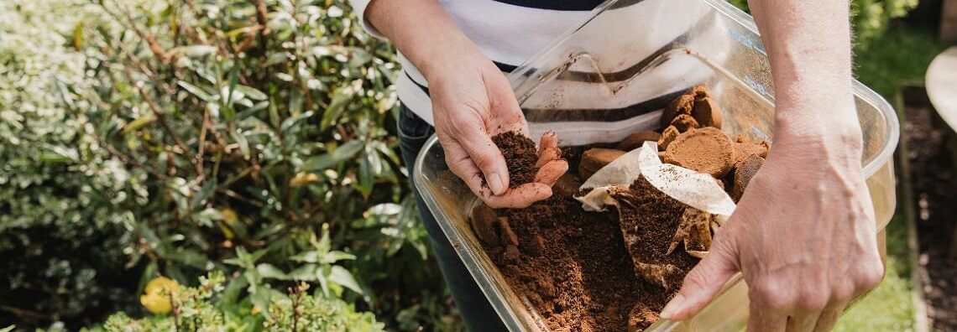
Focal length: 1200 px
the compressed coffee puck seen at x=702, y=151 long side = 55 millimetres.
